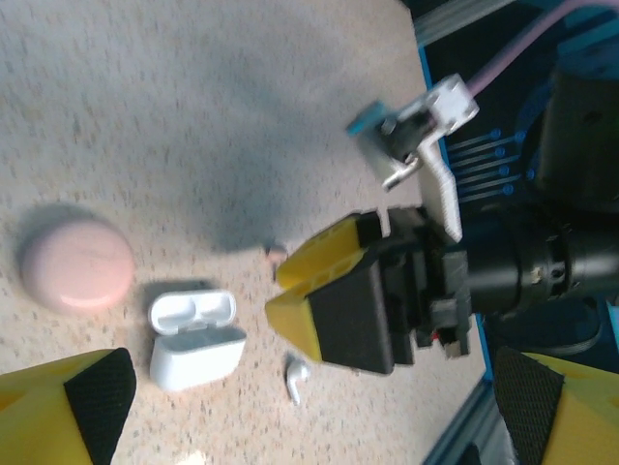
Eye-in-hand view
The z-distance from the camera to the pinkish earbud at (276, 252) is 30.4 cm.
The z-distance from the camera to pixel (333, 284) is 17.4 cm.
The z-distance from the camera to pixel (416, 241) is 17.3 cm.
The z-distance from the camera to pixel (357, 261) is 18.2 cm.
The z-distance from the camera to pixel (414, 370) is 46.7 cm.
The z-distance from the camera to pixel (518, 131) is 69.8 cm.
